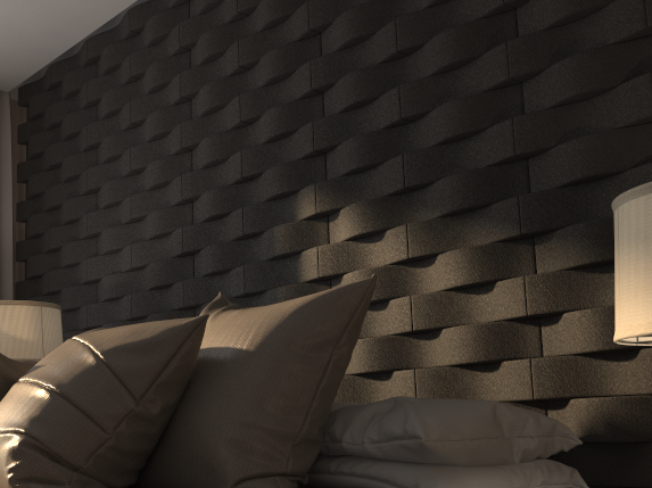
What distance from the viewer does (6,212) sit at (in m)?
5.07

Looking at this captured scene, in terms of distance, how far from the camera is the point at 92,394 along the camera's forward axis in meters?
2.15

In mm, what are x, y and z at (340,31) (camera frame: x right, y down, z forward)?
(46, -651, 3058)

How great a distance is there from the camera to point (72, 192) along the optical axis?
180 inches

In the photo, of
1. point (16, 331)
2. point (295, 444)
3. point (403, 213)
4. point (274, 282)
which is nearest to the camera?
point (295, 444)

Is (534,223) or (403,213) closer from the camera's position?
(534,223)

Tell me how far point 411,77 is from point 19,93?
9.44 ft

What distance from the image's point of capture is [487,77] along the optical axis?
102 inches

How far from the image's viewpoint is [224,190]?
352 centimetres

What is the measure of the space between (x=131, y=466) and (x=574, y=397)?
1011mm

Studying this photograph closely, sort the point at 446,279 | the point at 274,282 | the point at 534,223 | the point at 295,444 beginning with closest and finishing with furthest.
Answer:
the point at 295,444, the point at 534,223, the point at 446,279, the point at 274,282

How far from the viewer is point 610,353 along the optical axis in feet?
7.39

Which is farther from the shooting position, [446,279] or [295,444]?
[446,279]

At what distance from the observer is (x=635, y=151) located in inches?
87.6

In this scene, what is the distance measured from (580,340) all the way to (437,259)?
53 cm

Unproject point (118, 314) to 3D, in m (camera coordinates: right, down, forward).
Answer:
(-0.85, 0.29, 4.13)

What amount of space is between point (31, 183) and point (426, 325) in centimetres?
281

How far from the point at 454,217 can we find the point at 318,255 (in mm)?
552

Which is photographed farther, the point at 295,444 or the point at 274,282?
the point at 274,282

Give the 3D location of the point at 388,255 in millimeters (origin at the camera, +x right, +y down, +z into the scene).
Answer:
(178, 32, 2836)

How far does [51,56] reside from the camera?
4.71 meters

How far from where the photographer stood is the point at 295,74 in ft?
10.7

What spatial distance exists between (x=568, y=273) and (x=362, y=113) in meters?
0.93
